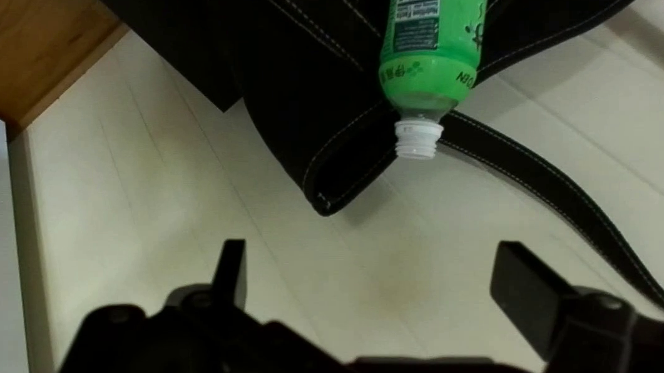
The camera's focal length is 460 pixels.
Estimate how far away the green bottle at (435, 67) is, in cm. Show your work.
Actual size ~ 6.4 cm
Edges: (379, 61), (477, 73)
Size in the image = sqrt((477 - 379)**2 + (73 - 61)**2) = 99 px
Distance = focal length * actual size / size in the image = 460 * 6.4 / 99 = 29.7 cm
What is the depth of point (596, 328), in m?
0.098
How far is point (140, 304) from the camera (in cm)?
64.6
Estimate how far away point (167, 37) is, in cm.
55.0
